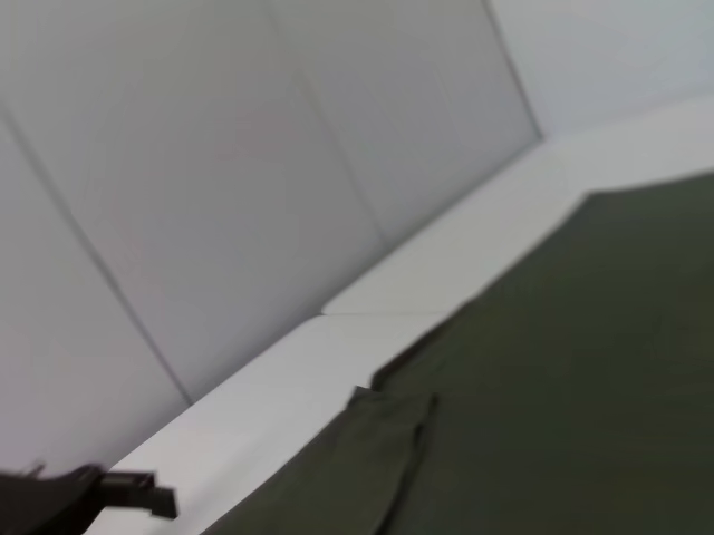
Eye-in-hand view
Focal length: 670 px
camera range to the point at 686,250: 23.1 inches
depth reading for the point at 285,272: 39.7 inches
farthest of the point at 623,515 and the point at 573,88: The point at 573,88
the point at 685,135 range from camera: 34.8 inches
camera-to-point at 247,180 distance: 38.4 inches
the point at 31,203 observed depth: 32.6 inches
